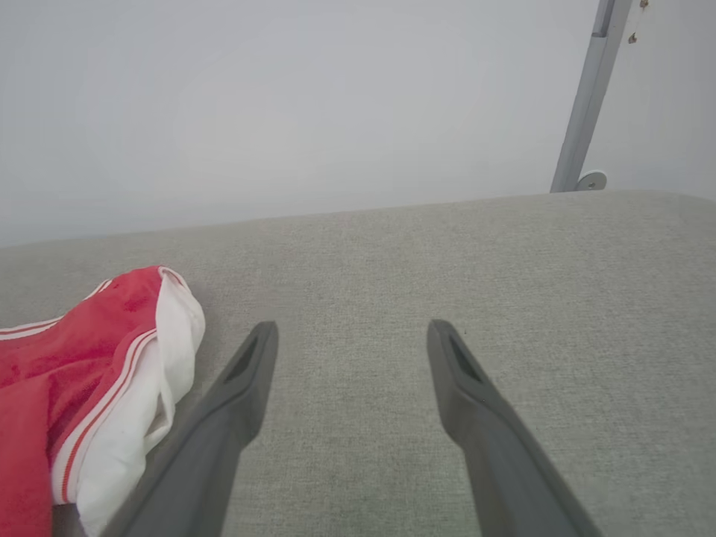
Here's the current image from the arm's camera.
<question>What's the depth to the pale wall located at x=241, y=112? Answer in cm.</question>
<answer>45.8 cm</answer>
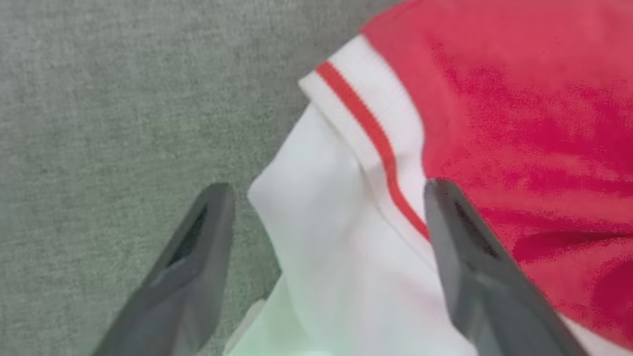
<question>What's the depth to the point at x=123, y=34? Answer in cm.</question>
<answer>13.7 cm</answer>
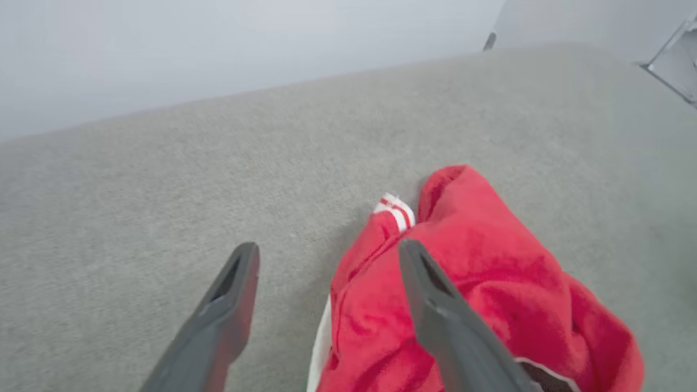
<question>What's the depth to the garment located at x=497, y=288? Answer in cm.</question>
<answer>17.5 cm</answer>
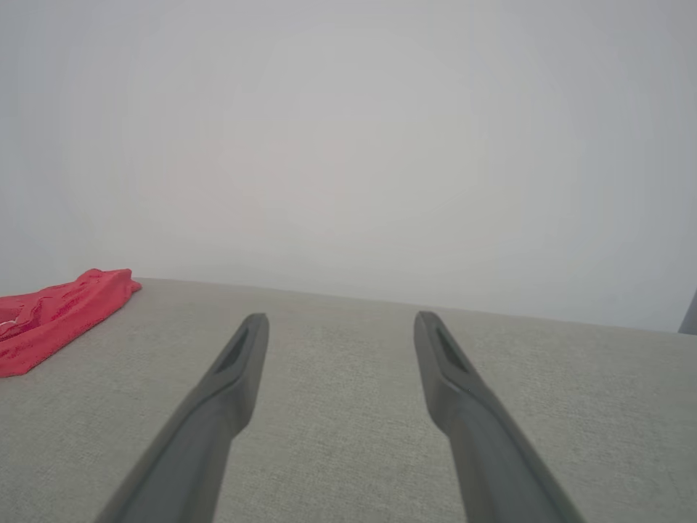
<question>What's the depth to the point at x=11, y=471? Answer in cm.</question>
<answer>27.1 cm</answer>
